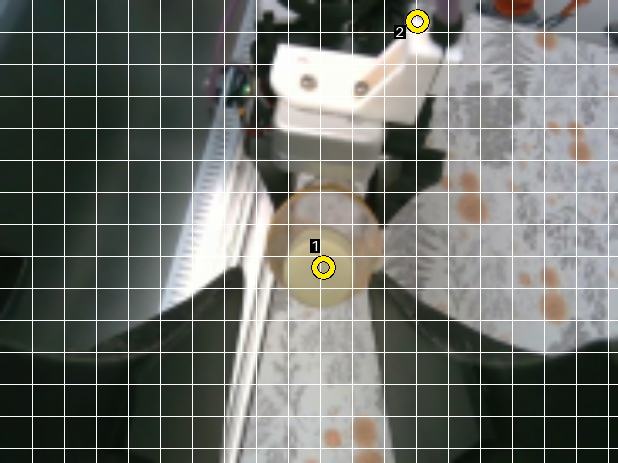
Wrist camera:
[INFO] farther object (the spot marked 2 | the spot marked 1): The spot marked 1
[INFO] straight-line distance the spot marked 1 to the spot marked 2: 9.2 cm
